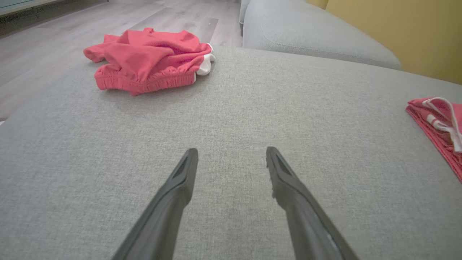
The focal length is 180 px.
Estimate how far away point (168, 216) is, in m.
0.067
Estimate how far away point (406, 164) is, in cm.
18.9
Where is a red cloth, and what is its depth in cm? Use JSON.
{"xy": [154, 59], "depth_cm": 19.7}
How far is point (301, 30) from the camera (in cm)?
64.3
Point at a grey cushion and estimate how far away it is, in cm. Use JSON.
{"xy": [95, 143], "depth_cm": 17.5}
